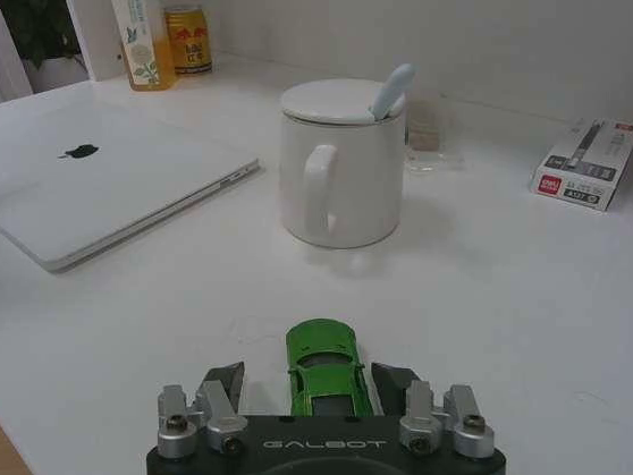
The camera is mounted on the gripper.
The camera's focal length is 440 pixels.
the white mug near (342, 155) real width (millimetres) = 82
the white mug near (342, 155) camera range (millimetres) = 268
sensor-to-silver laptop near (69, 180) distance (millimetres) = 389
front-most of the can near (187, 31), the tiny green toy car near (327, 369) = tiny green toy car
